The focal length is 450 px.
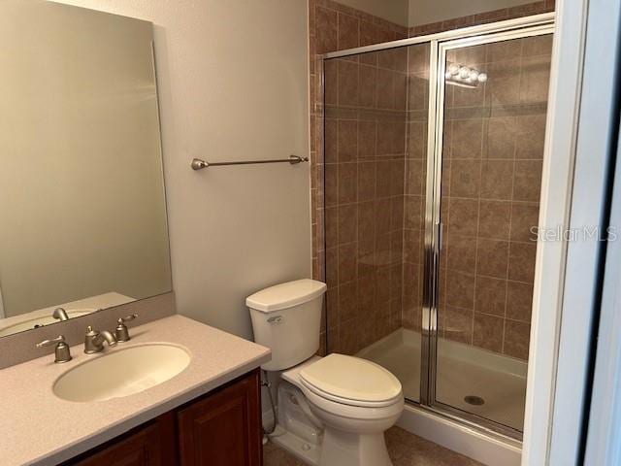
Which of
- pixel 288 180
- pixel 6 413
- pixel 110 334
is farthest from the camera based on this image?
pixel 288 180

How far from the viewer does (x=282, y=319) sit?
218 cm

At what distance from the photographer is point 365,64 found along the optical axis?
8.62ft

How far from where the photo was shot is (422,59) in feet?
7.82

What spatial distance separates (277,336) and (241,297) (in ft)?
0.89

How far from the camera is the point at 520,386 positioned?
9.12 feet

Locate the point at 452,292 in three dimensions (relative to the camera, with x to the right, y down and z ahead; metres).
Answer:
(0.97, 0.41, 3.07)

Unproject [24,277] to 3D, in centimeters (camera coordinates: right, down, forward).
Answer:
(-97, 15, 153)

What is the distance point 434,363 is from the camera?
2664 millimetres

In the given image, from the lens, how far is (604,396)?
1.32 feet

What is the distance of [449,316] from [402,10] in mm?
2149

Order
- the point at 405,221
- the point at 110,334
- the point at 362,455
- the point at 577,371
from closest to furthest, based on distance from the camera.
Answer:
the point at 577,371 < the point at 110,334 < the point at 362,455 < the point at 405,221

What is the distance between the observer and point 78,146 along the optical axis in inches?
64.1

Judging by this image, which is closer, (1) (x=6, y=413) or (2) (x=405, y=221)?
(1) (x=6, y=413)

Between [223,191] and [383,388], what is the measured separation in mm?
1142

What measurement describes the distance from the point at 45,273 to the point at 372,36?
2.33 m

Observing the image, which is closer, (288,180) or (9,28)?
(9,28)

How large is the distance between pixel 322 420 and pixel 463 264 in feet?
4.93

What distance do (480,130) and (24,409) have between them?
2635mm

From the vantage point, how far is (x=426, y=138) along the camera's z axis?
8.48ft

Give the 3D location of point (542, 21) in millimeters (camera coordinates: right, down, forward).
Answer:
(976, -886, 1899)

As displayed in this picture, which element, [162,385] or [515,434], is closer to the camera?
[162,385]

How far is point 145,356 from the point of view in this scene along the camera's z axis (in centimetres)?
168
